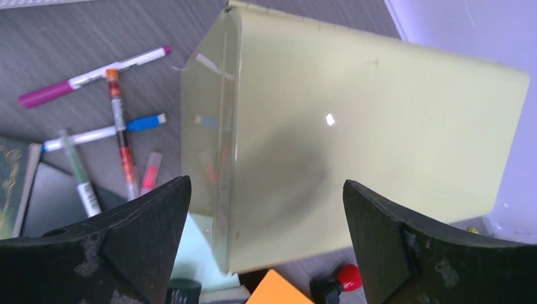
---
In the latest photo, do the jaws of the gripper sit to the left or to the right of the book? Right
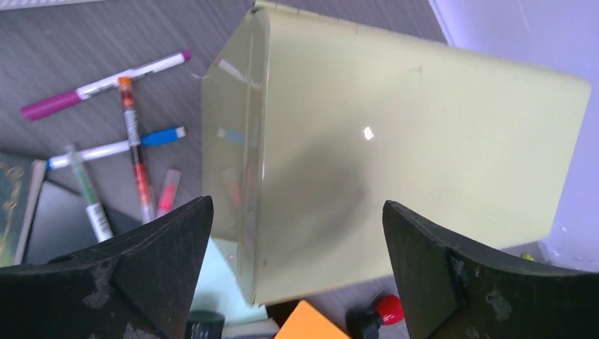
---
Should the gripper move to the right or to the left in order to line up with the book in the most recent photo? Left
